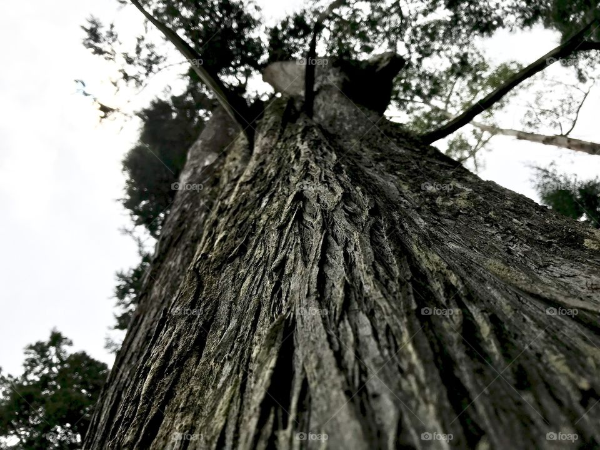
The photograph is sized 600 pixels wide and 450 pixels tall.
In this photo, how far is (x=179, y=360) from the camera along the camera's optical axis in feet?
6.03

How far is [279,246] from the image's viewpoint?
6.74 ft

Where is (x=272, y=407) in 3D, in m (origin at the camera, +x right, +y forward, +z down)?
(-0.08, 1.14, 0.56)

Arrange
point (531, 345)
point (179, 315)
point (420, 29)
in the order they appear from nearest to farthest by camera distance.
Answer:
point (531, 345)
point (179, 315)
point (420, 29)

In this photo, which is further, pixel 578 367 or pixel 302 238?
pixel 302 238

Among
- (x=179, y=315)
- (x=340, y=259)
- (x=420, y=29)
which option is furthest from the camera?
(x=420, y=29)

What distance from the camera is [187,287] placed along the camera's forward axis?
226 cm

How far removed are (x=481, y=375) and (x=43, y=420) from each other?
6232mm

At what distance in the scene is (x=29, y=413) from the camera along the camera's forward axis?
5363 millimetres

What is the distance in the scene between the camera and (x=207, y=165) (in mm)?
5277

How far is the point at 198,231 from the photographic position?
3861 millimetres

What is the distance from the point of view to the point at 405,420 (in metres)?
1.01

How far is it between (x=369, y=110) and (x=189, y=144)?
4856 millimetres

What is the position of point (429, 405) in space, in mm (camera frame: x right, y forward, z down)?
(358, 1028, 501)

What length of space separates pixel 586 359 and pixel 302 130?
111 inches

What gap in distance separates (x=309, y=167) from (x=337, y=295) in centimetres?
141

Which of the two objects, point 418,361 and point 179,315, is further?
point 179,315

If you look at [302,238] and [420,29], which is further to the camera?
[420,29]

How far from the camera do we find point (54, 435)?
521cm

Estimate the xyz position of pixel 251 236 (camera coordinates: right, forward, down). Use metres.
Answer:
(-0.31, 2.35, 0.07)

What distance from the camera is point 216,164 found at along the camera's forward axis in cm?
491

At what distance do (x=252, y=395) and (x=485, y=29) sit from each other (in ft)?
18.5

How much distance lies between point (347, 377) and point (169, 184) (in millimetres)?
8003
